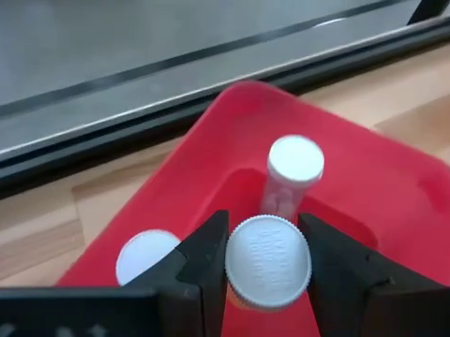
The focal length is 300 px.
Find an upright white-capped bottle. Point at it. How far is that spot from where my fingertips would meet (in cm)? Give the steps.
Where the fingertips would meet: at (265, 224), depth ≈ 11.0 cm
Upright white-capped bottle: at (295, 161), depth ≈ 14.2 cm
Ahead = object depth − fingertip depth = 14.2 − 11.0 = 3.2 cm
Right of the fingertips ≈ 1.7 cm
Down from the fingertips ≈ -2.4 cm
Total distance = √(ahead² + right² + down²) = √(3.2² + 1.7² + (-2.4)²) = 4.3 cm
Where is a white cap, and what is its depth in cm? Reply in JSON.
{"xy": [268, 262], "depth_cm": 9.0}
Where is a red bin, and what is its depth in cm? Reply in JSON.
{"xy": [403, 187], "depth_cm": 15.8}
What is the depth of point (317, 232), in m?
0.087
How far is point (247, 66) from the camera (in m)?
1.533
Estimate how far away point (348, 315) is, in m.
0.069
